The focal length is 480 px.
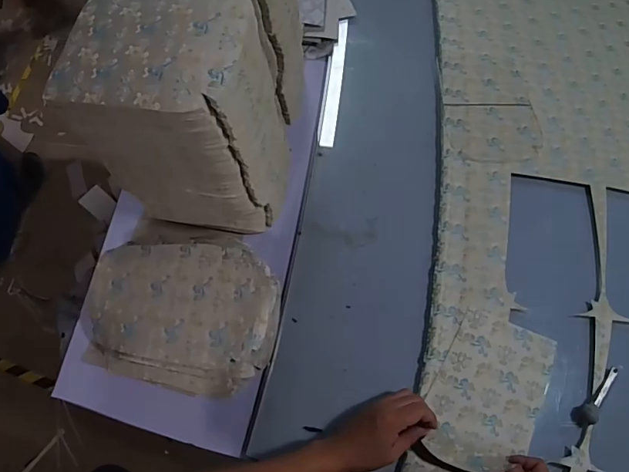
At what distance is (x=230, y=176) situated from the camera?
0.562 m

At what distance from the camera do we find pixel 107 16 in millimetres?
462

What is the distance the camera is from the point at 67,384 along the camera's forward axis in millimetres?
633

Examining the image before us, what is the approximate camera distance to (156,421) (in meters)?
0.613

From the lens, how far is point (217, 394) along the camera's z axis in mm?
629

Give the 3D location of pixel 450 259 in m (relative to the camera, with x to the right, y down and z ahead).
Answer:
(0.202, 0.036, 0.678)

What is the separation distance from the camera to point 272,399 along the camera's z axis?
62.8 cm

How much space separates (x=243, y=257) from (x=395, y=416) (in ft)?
0.987

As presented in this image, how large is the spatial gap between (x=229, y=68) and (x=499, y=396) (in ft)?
1.766

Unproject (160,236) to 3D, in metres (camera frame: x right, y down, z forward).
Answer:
(-0.232, 0.001, 0.688)

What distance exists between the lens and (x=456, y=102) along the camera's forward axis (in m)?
0.774

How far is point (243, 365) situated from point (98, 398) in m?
0.227

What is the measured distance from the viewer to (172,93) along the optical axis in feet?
1.374

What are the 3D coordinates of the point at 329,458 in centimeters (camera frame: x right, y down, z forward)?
(3.3, 27.1, 54.0)

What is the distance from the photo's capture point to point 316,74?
0.833m

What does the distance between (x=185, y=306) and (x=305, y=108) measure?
0.384 meters
